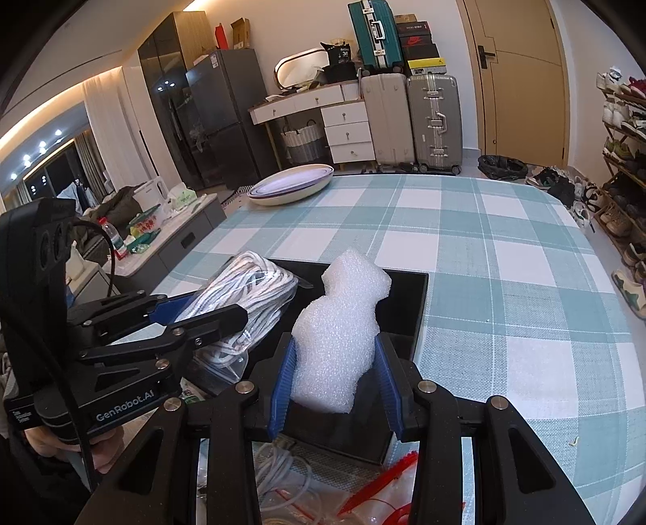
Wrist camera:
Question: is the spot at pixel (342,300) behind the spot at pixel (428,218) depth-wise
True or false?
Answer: False.

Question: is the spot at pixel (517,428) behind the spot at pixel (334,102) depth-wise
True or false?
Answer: False.

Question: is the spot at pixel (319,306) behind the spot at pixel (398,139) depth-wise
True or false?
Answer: False.

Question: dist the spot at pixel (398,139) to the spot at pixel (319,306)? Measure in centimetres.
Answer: 178.4 cm.

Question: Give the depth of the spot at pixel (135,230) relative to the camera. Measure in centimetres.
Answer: 92.2 cm.

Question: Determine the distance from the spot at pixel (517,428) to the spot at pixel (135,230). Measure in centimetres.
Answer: 139.5 cm.

